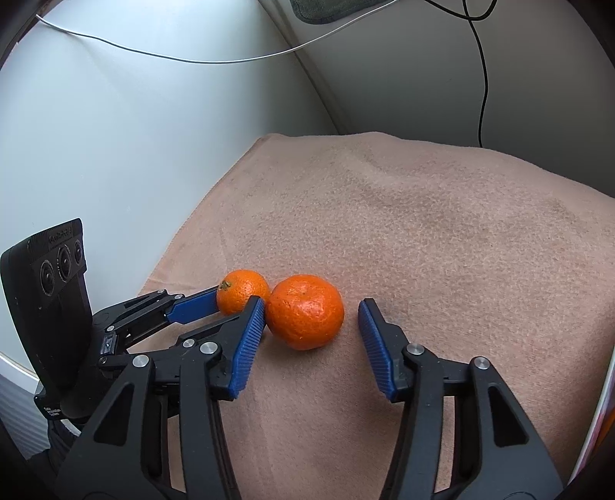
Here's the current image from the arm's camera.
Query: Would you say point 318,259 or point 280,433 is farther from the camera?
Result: point 318,259
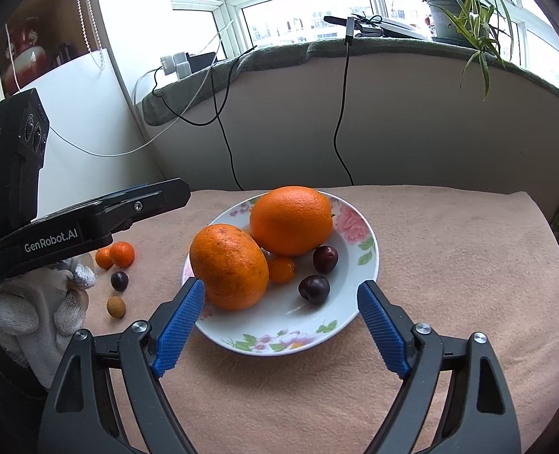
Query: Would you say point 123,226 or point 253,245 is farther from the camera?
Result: point 253,245
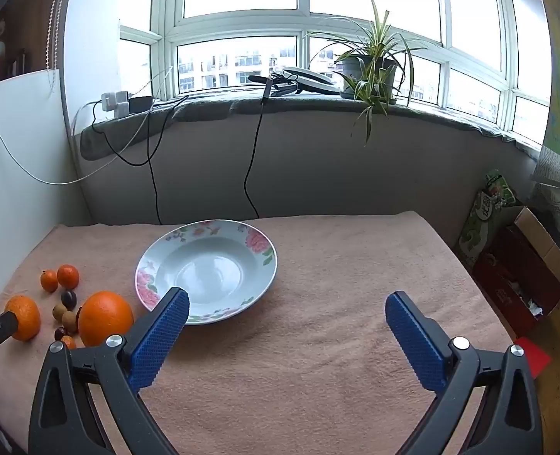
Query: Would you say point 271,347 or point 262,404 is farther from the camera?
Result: point 271,347
